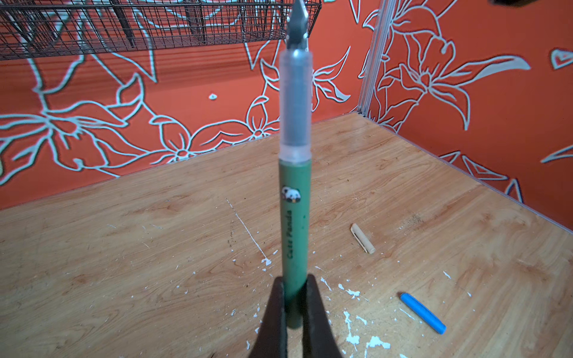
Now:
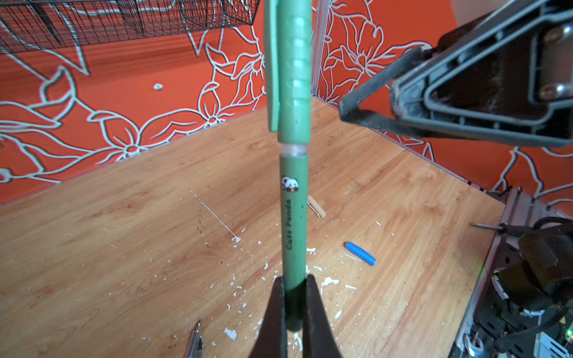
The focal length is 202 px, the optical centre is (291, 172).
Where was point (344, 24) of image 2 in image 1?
[406, 41]
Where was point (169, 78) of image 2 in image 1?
[224, 90]
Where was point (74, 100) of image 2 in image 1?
[141, 104]
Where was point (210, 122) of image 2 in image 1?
[256, 135]
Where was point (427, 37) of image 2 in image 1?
[518, 50]
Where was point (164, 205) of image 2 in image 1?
[199, 211]
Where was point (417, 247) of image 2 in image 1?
[509, 321]
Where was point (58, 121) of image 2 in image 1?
[126, 121]
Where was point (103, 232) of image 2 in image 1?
[141, 229]
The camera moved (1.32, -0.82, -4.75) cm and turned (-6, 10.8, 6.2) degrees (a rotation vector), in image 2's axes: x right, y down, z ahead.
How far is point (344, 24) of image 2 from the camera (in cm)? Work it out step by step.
Same point in image 1: (406, 41)
Lens distortion: small, but non-square pixels can throw off triangulation
Depth by eye ≈ 69.2 cm
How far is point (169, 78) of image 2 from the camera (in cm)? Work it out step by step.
Same point in image 1: (224, 90)
Lens distortion: small, but non-square pixels can throw off triangulation
Depth by eye ≈ 52.5 cm
